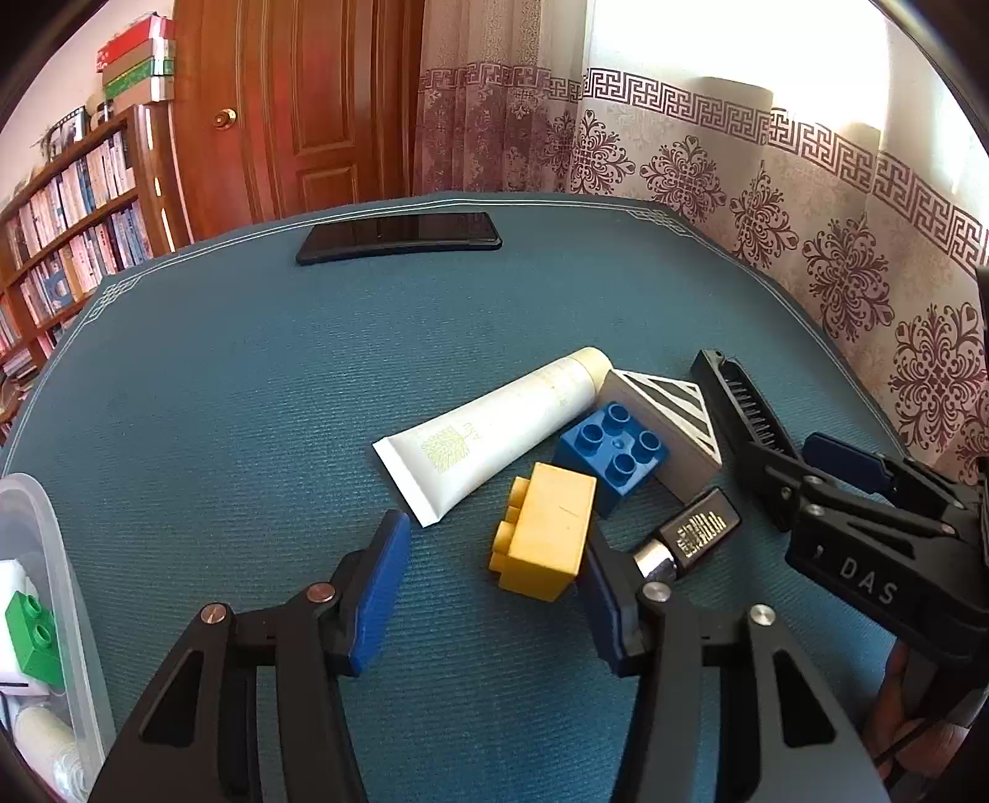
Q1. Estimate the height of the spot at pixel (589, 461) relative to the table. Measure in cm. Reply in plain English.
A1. It's 1.8 cm up.

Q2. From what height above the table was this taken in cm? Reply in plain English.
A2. It's 12.2 cm up.

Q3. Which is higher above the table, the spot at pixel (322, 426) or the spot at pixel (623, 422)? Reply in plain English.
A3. The spot at pixel (623, 422) is higher.

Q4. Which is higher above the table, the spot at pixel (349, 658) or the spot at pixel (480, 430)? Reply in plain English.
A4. The spot at pixel (349, 658) is higher.

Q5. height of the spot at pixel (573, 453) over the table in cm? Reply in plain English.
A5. Its height is 1.7 cm.

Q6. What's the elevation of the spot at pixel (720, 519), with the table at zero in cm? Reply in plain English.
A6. Its height is 1.8 cm.

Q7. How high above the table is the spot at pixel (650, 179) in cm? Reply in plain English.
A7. Its height is 3.8 cm.

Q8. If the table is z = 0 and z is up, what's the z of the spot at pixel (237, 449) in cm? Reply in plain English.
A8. It's 0.0 cm up.

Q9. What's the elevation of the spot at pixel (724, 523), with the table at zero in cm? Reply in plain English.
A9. Its height is 1.8 cm.

